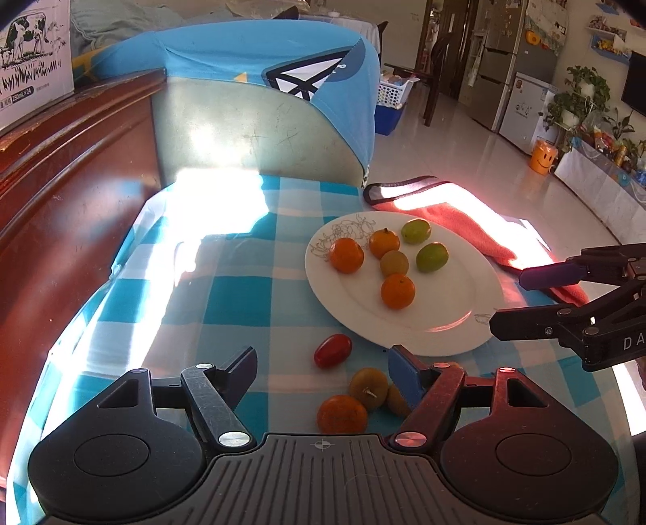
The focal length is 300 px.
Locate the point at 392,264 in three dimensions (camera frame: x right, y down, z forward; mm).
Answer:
(62, -13, 272)

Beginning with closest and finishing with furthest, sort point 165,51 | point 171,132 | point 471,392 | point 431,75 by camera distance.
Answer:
point 471,392
point 165,51
point 171,132
point 431,75

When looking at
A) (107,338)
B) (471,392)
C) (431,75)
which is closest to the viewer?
(471,392)

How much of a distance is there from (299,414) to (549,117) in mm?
2864

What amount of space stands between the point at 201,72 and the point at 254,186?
0.591ft

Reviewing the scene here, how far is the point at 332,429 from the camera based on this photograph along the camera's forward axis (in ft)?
0.539

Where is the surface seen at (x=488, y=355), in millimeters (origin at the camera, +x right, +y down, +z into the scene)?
(145, 67, 232)

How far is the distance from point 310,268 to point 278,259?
0.043 m

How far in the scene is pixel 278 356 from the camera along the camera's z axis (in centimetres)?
21.8

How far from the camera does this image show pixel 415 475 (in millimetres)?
48

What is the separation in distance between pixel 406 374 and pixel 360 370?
0.083 m

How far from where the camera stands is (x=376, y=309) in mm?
252

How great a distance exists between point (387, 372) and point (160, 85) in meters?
0.421

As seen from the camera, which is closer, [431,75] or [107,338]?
[107,338]

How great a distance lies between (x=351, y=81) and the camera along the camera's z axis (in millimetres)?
326

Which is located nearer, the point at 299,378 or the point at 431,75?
the point at 299,378

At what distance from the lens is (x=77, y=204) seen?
0.198 meters

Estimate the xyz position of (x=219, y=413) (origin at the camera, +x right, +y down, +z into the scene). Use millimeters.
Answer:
(-28, 35, 71)

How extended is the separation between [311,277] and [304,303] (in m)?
0.023

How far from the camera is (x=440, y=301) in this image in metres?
0.268

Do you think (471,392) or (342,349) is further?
(342,349)

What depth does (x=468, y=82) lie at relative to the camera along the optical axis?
273.4cm

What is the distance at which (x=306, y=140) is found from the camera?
384 millimetres
